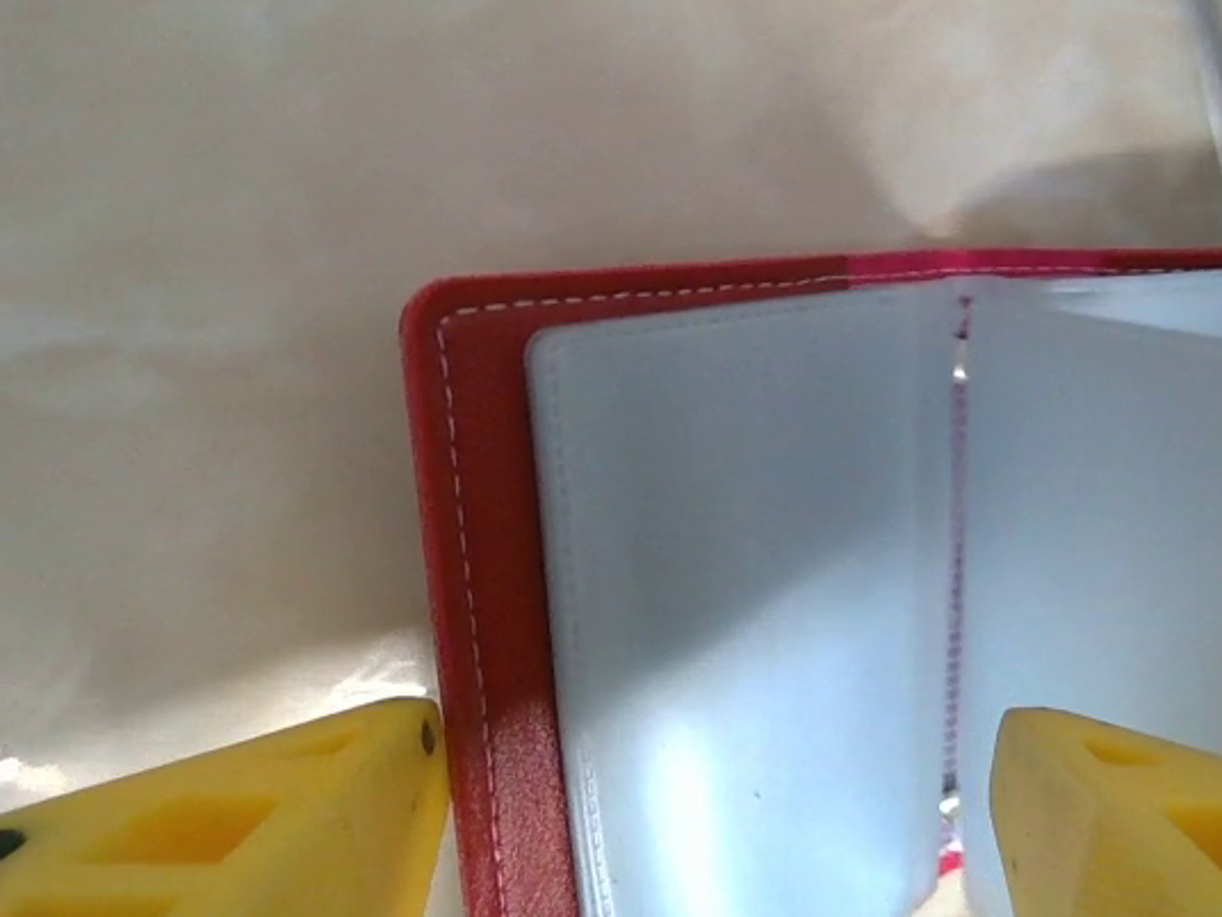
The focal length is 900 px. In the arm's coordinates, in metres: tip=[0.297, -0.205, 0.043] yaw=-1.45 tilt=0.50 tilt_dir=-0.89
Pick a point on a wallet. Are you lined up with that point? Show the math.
Wallet: pixel (771, 521)
Going straight down, the gripper lands at: (685, 703)
Error right in the picture ≈ 0.010 m
Error up in the picture ≈ 0.020 m
Picture right, in the arm's axes = (cos(yaw), sin(yaw)) = (cos(-1.45), sin(-1.45)) = (0.121, -0.993)
Picture up, in the arm's axes = (-sin(yaw), cos(yaw)) = (0.993, 0.121)
Move = error right * picture right + error up * picture up = 0.010 * (0.121, -0.993) + 0.020 * (0.993, 0.121) = (0.021, -0.008) m
New position = tip + move = (0.297, -0.205) + (0.021, -0.008) = (0.318, -0.213) m
Distance to move = sqrt(0.021^2 + (-0.008)^2) = 0.022 m
Lined up (within 0.02 m)? 0.022 >= 0.02, so no
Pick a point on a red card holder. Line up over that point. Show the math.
Red card holder: pixel (468, 327)
Going straight down, the gripper lands at: (685, 703)
Error right in the picture ≈ -0.023 m
Error up in the picture ≈ 0.044 m
Picture right, in the arm's axes = (cos(yaw), sin(yaw)) = (cos(-1.45), sin(-1.45)) = (0.121, -0.993)
Picture up, in the arm's axes = (-sin(yaw), cos(yaw)) = (0.993, 0.121)
Move = error right * picture right + error up * picture up = -0.023 * (0.121, -0.993) + 0.044 * (0.993, 0.121) = (0.041, 0.028) m
New position = tip + move = (0.297, -0.205) + (0.041, 0.028) = (0.338, -0.177) m
Distance to move = sqrt(0.041^2 + 0.028^2) = 0.050 m
Lined up before the move (within 0.02 m)? 0.050 >= 0.02, so no
